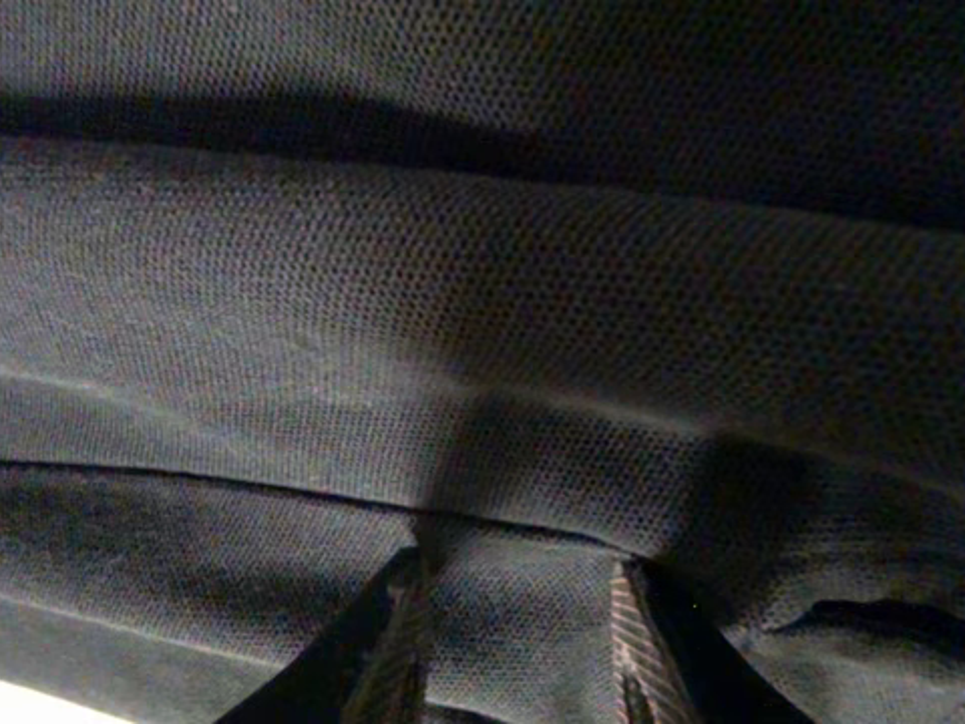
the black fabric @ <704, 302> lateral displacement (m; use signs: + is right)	0.017
